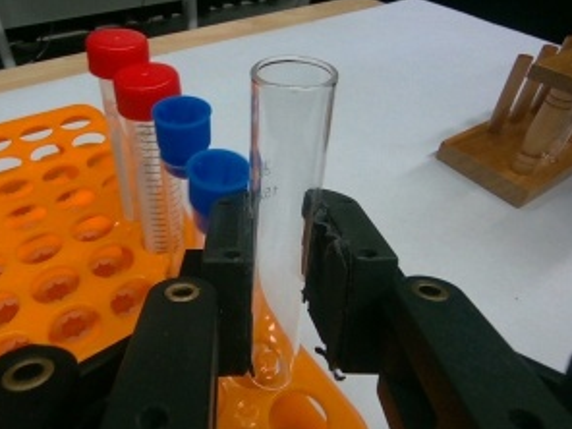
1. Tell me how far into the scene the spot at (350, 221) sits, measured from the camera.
Relative to the camera, the spot at (350, 221) sits at a depth of 0.085 m.
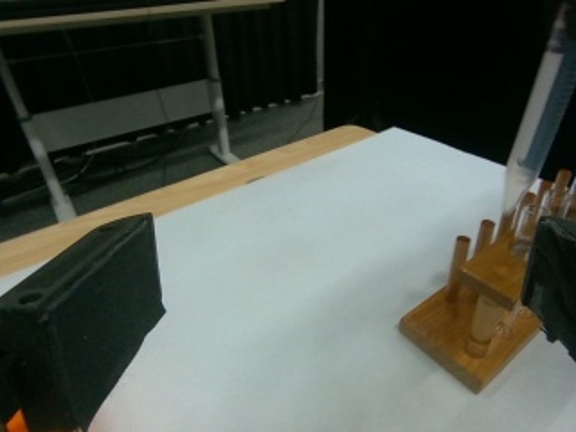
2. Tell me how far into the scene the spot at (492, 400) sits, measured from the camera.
Relative to the camera, the spot at (492, 400) sits at a depth of 0.242 m.
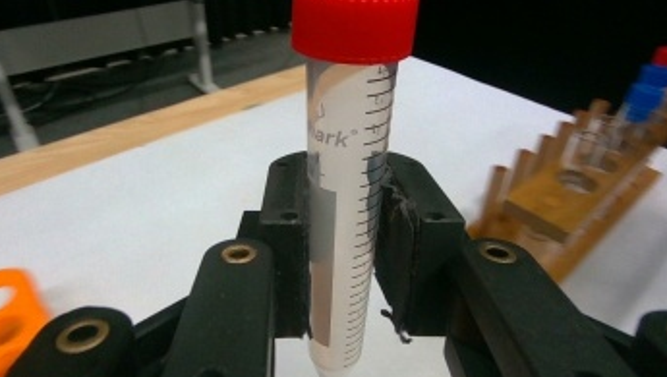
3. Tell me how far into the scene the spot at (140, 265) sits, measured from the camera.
Relative to the camera, the spot at (140, 265) sits at a depth of 0.280 m.
